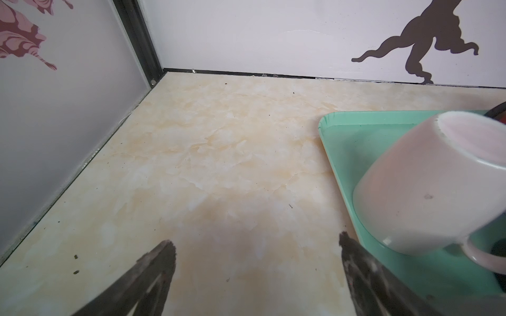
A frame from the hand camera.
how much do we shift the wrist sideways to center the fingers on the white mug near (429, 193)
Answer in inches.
Right 4.9 in
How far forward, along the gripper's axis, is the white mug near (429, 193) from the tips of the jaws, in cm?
3.6 cm
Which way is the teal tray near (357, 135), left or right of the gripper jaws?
Right
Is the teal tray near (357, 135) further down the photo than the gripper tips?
No
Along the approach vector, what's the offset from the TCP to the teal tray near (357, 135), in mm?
185 mm
